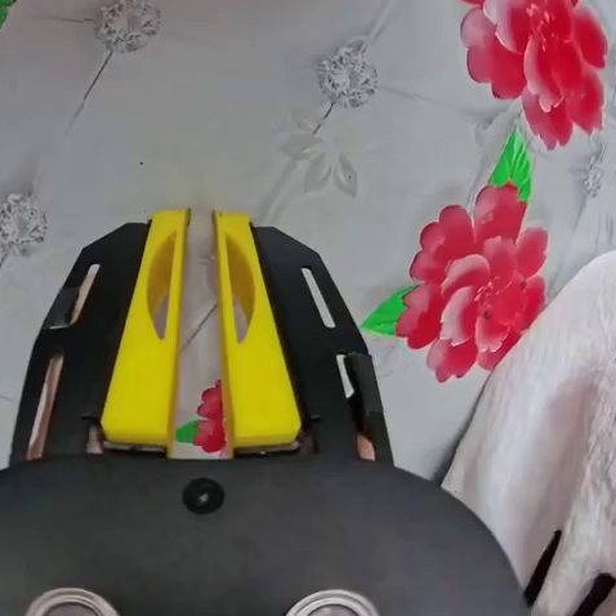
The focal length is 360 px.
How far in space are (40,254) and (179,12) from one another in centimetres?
12.7

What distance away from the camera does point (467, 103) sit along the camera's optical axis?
0.539 ft

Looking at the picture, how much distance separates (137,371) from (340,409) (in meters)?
0.043

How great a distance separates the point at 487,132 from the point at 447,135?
2.9 cm

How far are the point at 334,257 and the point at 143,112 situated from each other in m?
0.107

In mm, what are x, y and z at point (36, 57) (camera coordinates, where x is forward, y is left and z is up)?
(99, 114, 104)

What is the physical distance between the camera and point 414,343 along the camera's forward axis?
20.0 centimetres

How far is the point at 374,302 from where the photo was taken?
18.4cm

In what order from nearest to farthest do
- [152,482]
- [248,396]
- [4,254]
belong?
[152,482], [248,396], [4,254]

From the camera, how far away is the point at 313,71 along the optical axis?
5.41 inches

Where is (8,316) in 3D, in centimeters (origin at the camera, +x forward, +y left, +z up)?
(13.5, 14.0, -1.2)

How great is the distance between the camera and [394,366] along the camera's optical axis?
20.1cm

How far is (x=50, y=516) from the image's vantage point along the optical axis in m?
0.043

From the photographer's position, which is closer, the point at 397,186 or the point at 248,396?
the point at 248,396

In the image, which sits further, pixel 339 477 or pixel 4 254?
pixel 4 254

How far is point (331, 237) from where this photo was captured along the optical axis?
165 millimetres

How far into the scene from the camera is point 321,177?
15.4cm

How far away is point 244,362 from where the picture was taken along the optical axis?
7.9cm

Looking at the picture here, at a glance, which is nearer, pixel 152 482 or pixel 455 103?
pixel 152 482

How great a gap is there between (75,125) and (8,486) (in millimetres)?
139

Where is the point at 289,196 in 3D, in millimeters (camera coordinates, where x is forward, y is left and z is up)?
(153, 7, 48)

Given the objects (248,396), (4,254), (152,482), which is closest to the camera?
(152,482)

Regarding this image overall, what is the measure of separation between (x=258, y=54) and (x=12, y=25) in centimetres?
11.8
